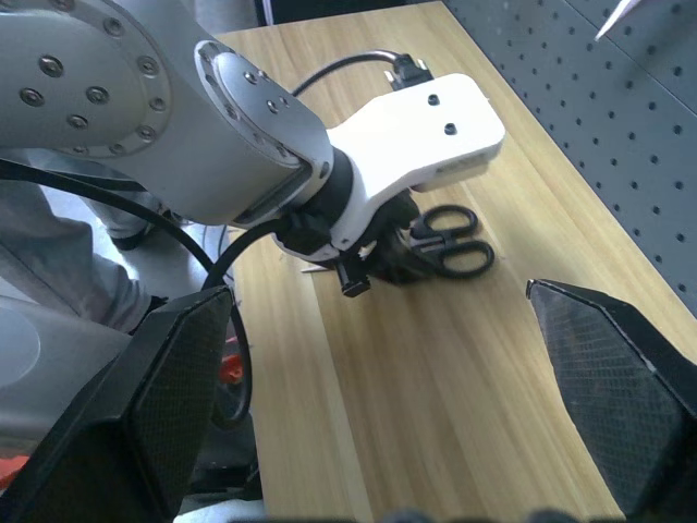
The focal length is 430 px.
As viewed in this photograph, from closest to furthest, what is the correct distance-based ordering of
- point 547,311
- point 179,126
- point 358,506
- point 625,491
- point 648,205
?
point 625,491 → point 547,311 → point 179,126 → point 358,506 → point 648,205

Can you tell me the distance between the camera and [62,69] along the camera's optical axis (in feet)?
0.378

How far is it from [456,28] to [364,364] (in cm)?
40.9

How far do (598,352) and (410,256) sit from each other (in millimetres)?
190

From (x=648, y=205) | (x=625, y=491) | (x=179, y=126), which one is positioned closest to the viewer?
(x=625, y=491)

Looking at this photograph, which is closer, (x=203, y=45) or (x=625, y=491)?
(x=625, y=491)

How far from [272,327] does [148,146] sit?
168 millimetres

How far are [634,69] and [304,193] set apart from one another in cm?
24.5

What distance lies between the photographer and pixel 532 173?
0.354m

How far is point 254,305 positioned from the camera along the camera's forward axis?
0.981 ft

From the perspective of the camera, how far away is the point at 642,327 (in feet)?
0.242

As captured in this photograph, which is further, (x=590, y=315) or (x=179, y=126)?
(x=179, y=126)

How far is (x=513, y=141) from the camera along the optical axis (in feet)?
1.233

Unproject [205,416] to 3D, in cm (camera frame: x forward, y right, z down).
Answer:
(8.4, -2.7, 3.1)

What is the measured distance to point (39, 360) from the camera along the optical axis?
262mm

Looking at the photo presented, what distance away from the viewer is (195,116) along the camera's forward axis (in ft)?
0.459

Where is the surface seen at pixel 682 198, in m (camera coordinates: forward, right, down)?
(0.266, 0.214, -0.039)

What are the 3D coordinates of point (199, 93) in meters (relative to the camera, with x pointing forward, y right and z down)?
(0.135, -0.045, -0.053)

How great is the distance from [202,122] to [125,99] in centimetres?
2.3

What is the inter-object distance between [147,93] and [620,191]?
32.3 cm

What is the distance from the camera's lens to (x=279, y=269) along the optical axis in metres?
0.314

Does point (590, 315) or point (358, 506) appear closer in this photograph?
point (590, 315)

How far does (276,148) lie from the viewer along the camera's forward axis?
16.4 cm
